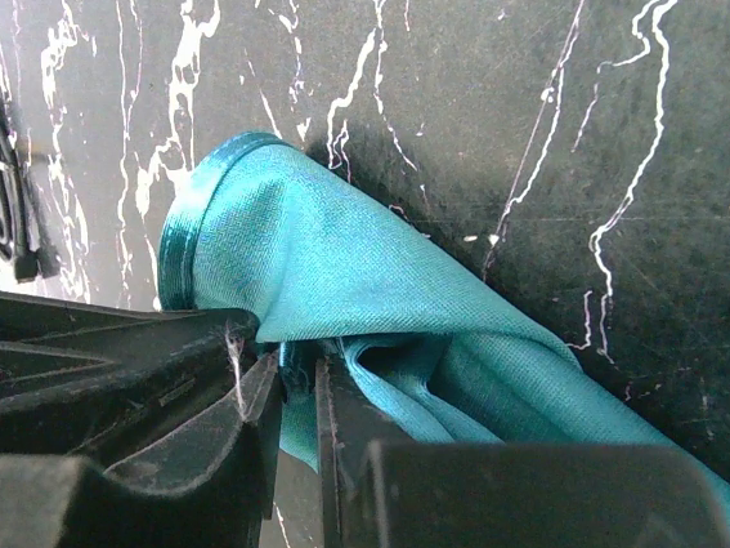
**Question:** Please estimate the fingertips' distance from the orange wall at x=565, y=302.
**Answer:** not found

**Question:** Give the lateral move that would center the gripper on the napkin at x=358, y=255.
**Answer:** 15 mm to the right

